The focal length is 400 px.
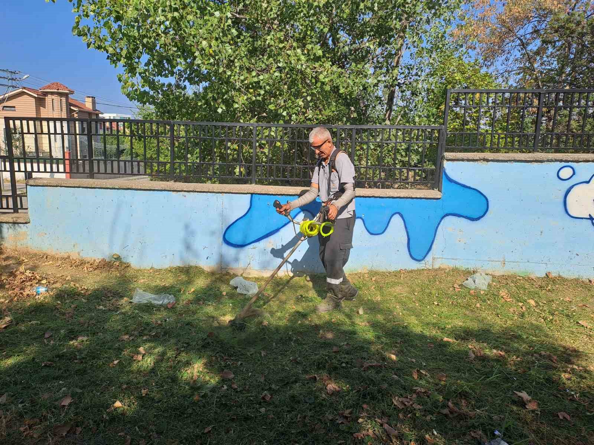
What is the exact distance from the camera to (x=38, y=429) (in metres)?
2.63

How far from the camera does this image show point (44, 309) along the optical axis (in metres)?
4.44

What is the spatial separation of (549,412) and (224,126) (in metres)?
5.05

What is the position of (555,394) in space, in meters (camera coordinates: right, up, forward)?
(2.00, -1.33, 3.11)

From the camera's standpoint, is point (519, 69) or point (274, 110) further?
point (519, 69)

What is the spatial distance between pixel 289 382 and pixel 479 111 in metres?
4.30

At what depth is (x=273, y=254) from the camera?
18.9 ft

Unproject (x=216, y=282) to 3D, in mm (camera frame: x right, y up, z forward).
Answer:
(-1111, -827, 5594)

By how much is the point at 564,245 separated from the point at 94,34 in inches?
301

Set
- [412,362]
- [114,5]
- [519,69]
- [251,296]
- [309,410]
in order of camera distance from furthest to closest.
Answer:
[519,69], [114,5], [251,296], [412,362], [309,410]

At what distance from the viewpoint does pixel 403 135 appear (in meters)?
6.00

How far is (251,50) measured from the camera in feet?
23.2

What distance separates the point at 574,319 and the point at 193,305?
4273 mm

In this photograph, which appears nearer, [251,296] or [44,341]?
[44,341]

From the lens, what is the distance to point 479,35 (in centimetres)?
1467

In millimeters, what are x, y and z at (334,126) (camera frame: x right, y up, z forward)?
(523, 1331, 5590)

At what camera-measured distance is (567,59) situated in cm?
1205

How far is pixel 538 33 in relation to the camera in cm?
1368

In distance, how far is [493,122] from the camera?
5422mm

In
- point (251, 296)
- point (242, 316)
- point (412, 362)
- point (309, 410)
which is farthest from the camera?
point (251, 296)

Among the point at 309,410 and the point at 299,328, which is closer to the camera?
the point at 309,410

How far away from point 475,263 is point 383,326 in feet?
6.71

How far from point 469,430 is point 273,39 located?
6109 mm
